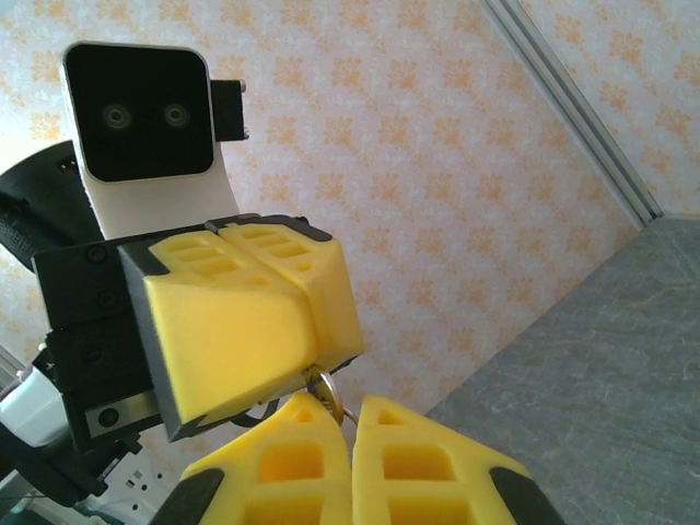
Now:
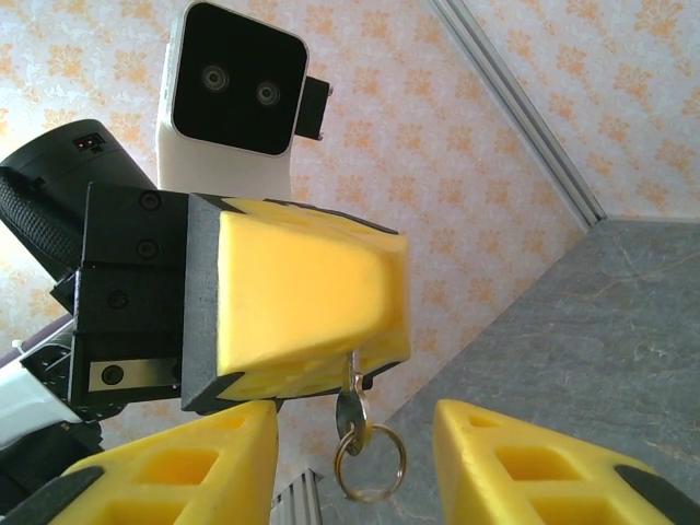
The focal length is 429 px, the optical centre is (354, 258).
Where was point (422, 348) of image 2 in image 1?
[457, 347]
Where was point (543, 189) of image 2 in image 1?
[591, 184]
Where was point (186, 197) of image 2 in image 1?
moved
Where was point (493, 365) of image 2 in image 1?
[530, 371]
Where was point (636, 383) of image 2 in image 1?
[683, 405]
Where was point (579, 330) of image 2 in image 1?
[623, 341]
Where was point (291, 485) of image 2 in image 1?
hidden
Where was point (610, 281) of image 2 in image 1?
[662, 288]
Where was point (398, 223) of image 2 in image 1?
[434, 221]
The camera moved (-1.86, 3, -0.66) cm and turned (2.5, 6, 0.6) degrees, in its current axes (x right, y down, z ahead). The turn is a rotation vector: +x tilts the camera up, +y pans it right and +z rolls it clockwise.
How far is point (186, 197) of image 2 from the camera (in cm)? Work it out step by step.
In image 1: it moved, so can't triangulate
Depth by eye ≈ 13.6 cm
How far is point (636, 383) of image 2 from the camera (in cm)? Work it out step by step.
In image 1: (683, 405)
Lens distortion: small
Without the rotation = (683, 405) rotated by (-2.5, -6, -0.6) degrees = (622, 412)
Disparity in y = 412 − 383 = 29 px
Pixels from centre = 412 − 258 = 154 px
Depth = (focal length × move down − pixels from centre × move ahead) ÷ disparity = (429 × 3 − 154 × (-0.66)) ÷ 29 = (1287 − (-101.64)) ÷ 29 = 1388.64 ÷ 29 = 47.9 cm
